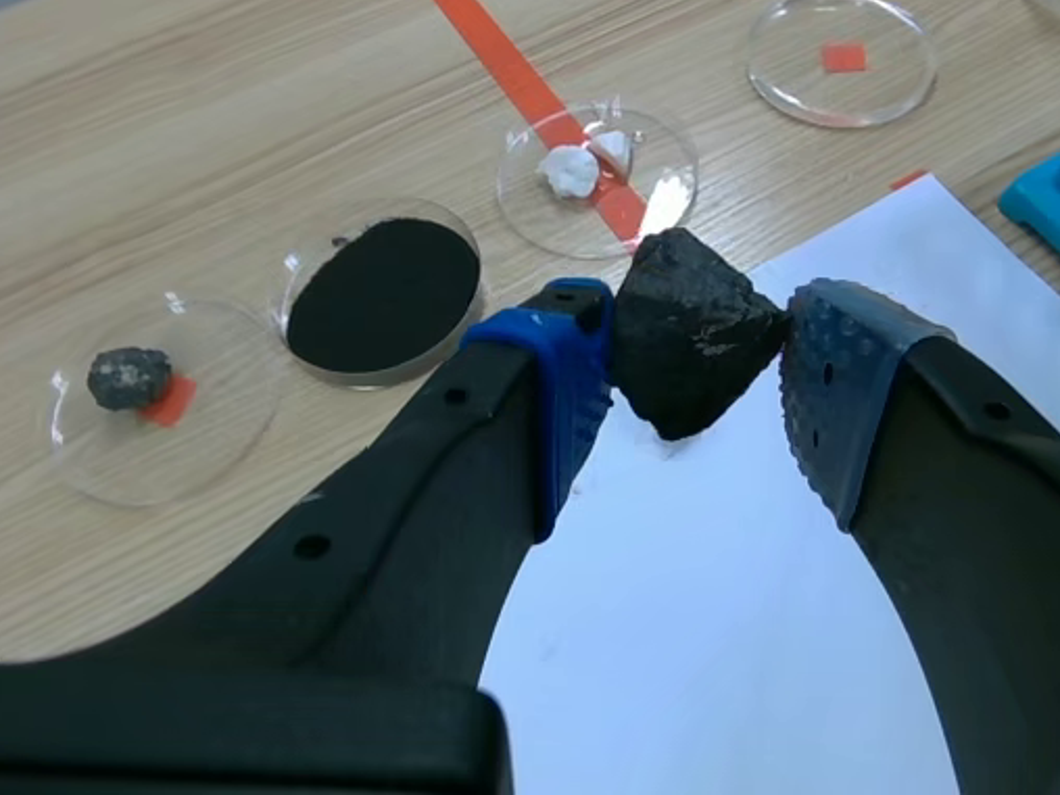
**Question:** If this photo were printed as a transparency, would the white paper at <700, 639> appear on the left or right when viewed face-down?
**Answer:** left

**Question:** Suppose the white paper at <700, 639> gets flicked horizontally so it leaves the picture as soon as possible. Does it go right or left?
**Answer:** right

